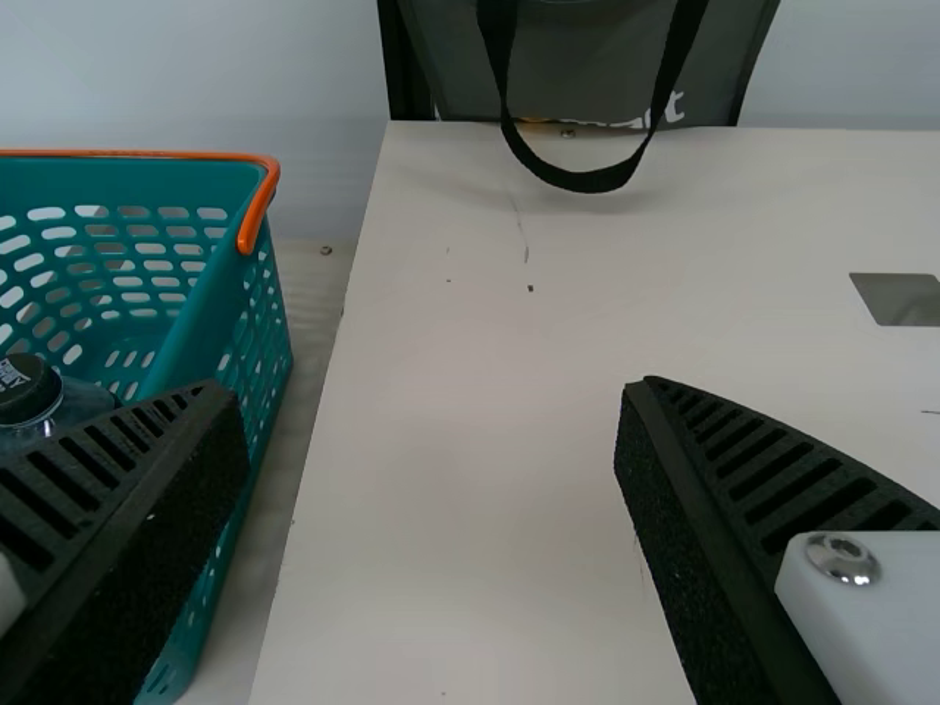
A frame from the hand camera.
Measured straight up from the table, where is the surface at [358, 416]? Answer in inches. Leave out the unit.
0.0
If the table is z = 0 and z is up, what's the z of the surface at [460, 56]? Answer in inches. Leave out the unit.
3.1
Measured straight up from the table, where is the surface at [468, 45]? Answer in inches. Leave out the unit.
3.6
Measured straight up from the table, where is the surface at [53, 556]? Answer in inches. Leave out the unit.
8.4
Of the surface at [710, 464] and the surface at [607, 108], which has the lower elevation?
surface at [607, 108]
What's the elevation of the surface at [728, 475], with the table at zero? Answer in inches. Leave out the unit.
8.0
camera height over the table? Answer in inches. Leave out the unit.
11.2
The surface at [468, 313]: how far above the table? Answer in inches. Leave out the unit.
0.0
